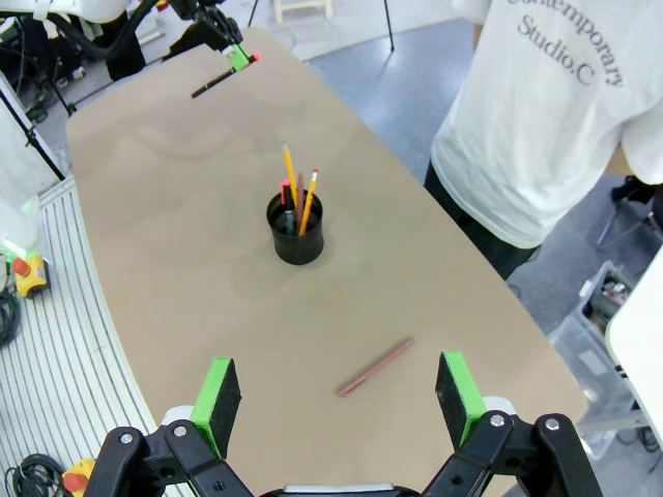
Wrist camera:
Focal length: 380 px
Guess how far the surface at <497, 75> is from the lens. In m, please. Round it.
0.54 metres
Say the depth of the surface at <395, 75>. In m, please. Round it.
2.19 metres
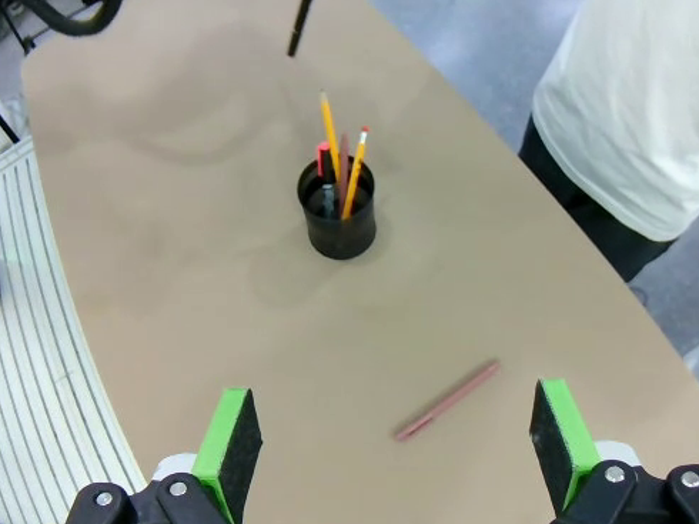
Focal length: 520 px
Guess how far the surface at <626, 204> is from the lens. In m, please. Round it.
0.70 metres
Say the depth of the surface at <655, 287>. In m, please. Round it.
1.52 metres
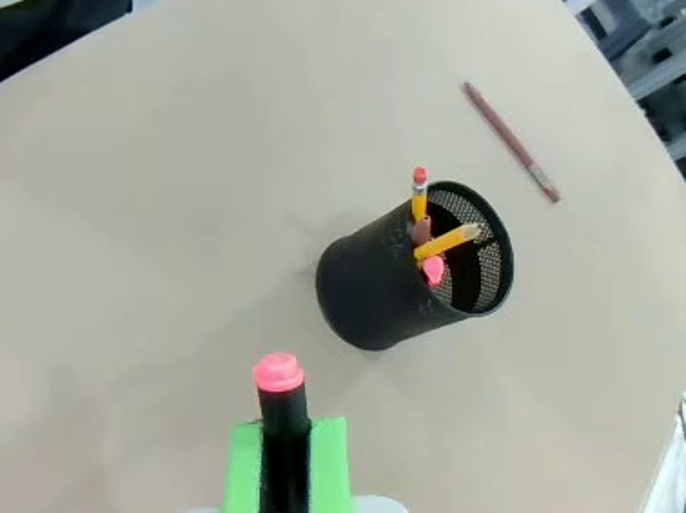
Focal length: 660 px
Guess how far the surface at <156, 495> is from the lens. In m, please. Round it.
0.32 metres
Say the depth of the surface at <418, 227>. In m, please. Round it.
0.35 metres
